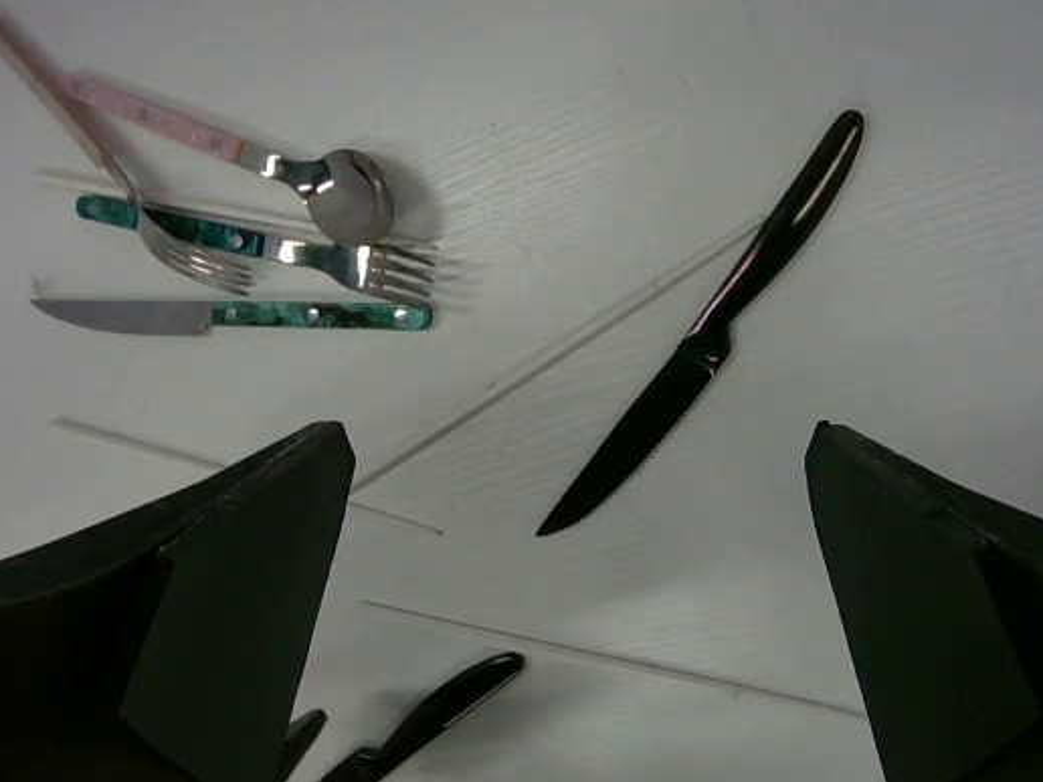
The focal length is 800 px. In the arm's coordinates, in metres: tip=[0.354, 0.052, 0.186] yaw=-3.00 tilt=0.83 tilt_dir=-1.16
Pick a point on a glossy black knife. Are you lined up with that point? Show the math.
Glossy black knife: pixel (698, 358)
Where the gripper would land, going straight down: (705, 353)
Error right in the picture ~ -0.003 m
Error up in the picture ~ -0.002 m
Picture right, in the arm's axes = (cos(yaw), sin(yaw)) = (cos(-3.00), sin(-3.00)) = (-0.990, -0.141)
Picture up, in the arm's axes = (-sin(yaw), cos(yaw)) = (0.141, -0.990)
Move = error right * picture right + error up * picture up = -0.003 * (-0.990, -0.141) + (-0.002) * (0.141, -0.990) = (0.003, 0.002) m
Goal = tip + move = (0.354, 0.052) + (0.003, 0.002) = (0.357, 0.054) m
Distance to move = sqrt(0.003**2 + 0.002**2) = 0.004 m
Lined up (within 0.02 m)? 0.004 < 0.02, so yes
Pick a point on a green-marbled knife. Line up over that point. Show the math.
Green-marbled knife: pixel (160, 318)
Where the gripper would land, going straight down: (705, 353)
Error right in the picture ~ -0.273 m
Error up in the picture ~ 0.013 m
Picture right, in the arm's axes = (cos(yaw), sin(yaw)) = (cos(-3.00), sin(-3.00)) = (-0.990, -0.141)
Picture up, in the arm's axes = (-sin(yaw), cos(yaw)) = (0.141, -0.990)
Move = error right * picture right + error up * picture up = -0.273 * (-0.990, -0.141) + 0.013 * (0.141, -0.990) = (0.272, 0.026) m
Goal = tip + move = (0.354, 0.052) + (0.272, 0.026) = (0.626, 0.078) m
Distance to move = sqrt(0.272**2 + 0.026**2) = 0.273 m
Already lined up (within 0.02 m)? 0.273 >= 0.02, so no
